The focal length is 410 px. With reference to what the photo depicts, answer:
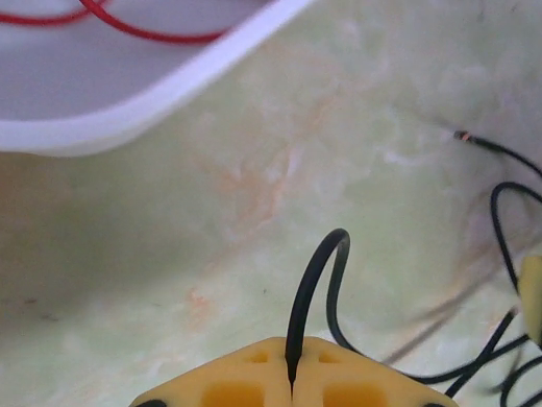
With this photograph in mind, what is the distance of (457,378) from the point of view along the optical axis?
0.604ft

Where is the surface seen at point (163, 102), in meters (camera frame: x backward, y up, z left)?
(-0.093, 0.023, 0.024)

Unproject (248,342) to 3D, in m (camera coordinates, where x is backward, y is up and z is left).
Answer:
(-0.159, -0.054, 0.009)

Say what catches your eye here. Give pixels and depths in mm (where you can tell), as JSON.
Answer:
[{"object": "tabletop", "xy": [298, 134], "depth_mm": 174}, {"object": "black cable", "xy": [314, 269]}]

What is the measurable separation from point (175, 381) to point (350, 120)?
0.140m

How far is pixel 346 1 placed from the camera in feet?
0.617

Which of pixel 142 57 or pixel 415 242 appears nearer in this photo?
pixel 142 57

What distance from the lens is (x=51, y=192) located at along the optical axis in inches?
5.68

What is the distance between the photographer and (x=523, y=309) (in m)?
0.159

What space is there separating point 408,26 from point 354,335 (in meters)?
0.148

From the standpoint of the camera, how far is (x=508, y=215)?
0.204 meters

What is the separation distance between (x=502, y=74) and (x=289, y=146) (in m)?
0.131

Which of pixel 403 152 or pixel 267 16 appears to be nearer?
pixel 267 16

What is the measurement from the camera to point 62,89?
14.4 centimetres

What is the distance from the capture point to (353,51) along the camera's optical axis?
0.187 m

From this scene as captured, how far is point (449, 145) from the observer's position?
197 mm

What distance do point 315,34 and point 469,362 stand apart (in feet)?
0.548

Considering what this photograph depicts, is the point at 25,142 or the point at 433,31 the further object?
the point at 433,31
